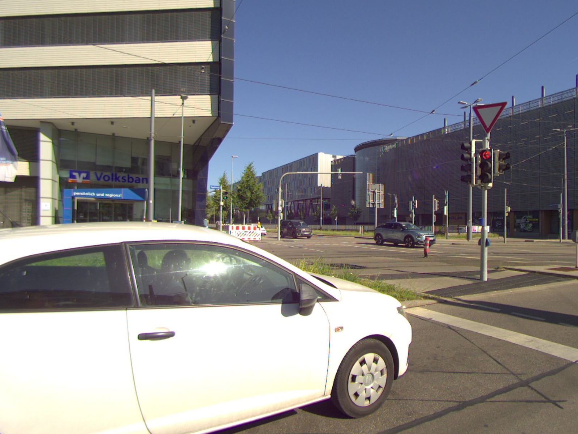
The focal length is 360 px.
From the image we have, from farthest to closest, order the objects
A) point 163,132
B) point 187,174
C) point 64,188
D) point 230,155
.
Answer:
1. point 230,155
2. point 187,174
3. point 163,132
4. point 64,188

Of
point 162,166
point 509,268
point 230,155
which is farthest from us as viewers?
point 230,155

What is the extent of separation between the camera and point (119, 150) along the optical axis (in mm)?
32224

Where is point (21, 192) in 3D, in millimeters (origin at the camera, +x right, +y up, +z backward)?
(-21793, 1947, -30685)

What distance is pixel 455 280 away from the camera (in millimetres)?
8137

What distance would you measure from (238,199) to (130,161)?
36.9ft

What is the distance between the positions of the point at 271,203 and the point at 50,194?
16.8 metres

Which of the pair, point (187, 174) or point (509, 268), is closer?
point (509, 268)

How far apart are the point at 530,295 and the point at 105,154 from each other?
33.0m

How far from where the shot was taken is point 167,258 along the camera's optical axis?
277 cm

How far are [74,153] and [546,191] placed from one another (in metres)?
67.4

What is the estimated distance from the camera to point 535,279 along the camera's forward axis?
8.48m

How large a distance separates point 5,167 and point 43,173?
405 inches

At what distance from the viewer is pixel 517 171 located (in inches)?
2470

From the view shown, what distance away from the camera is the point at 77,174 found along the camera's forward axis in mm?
30526

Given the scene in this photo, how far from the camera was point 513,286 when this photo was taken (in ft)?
25.2

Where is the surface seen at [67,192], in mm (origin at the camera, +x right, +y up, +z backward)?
(-16804, 1763, -28264)

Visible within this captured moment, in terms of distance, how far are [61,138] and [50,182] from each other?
4.17 metres

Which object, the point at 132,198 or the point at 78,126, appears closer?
the point at 78,126

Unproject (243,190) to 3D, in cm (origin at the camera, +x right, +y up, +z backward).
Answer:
(-454, 256, -3666)

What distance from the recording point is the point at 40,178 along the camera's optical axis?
28121mm

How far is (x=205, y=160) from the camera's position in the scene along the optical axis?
3178 centimetres

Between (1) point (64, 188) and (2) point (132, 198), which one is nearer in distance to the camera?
(1) point (64, 188)
